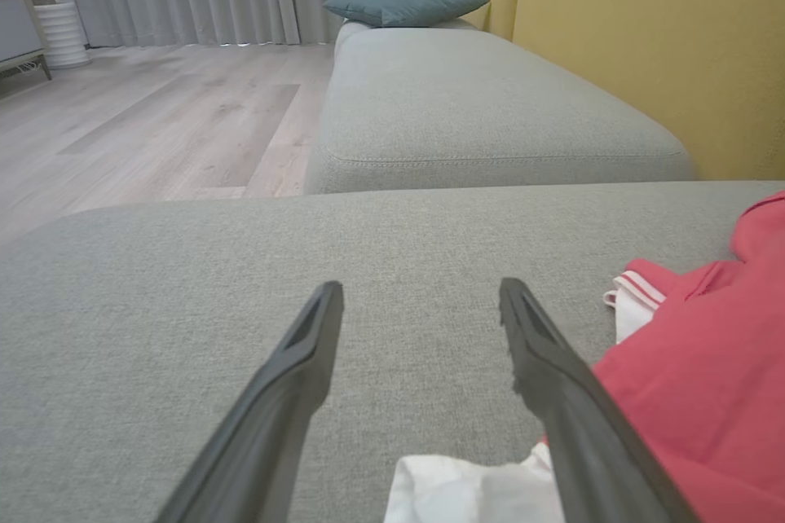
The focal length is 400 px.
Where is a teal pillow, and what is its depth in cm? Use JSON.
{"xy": [409, 1], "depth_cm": 140.0}
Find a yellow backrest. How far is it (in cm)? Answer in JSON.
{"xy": [765, 43], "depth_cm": 49.2}
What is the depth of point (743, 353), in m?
0.126
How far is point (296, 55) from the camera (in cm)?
276.3
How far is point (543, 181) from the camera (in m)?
0.531
